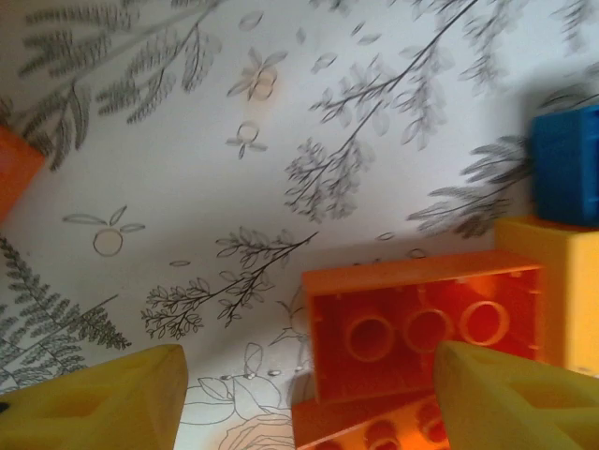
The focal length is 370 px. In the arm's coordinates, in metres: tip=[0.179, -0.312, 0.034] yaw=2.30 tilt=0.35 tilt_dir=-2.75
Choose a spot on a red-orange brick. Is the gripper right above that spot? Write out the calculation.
Red-orange brick: pixel (421, 332)
Going straight down, the gripper lands at: (307, 351)
Gap right in the picture: about 0.032 m
Gap up in the picture: about 0.004 m
Picture right, in the arm's axes = (cos(yaw), sin(yaw)) = (cos(2.30), sin(2.30)) = (-0.666, 0.746)
Picture up, in the arm's axes = (-sin(yaw), cos(yaw)) = (-0.746, -0.666)
Move = gap right * picture right + gap up * picture up = 0.032 * (-0.666, 0.746) + 0.004 * (-0.746, -0.666) = (-0.024, 0.021) m
New position = tip + move = (0.179, -0.312) + (-0.024, 0.021) = (0.155, -0.291) m
Distance to move = sqrt((-0.024)^2 + 0.021^2) = 0.032 m
Lined up (within 0.02 m)? 0.032 >= 0.02, so no
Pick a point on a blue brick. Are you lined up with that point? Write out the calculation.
Blue brick: pixel (567, 169)
Going straight down, the gripper lands at: (307, 351)
Gap right in the picture: about 0.075 m
Gap up in the picture: about 0.047 m
Picture right, in the arm's axes = (cos(yaw), sin(yaw)) = (cos(2.30), sin(2.30)) = (-0.666, 0.746)
Picture up, in the arm's axes = (-sin(yaw), cos(yaw)) = (-0.746, -0.666)
Move = gap right * picture right + gap up * picture up = 0.075 * (-0.666, 0.746) + 0.047 * (-0.746, -0.666) = (-0.085, 0.025) m
New position = tip + move = (0.179, -0.312) + (-0.085, 0.025) = (0.094, -0.287) m
Distance to move = sqrt((-0.085)^2 + 0.025^2) = 0.089 m
Lined up (within 0.02 m)? 0.089 >= 0.02, so no
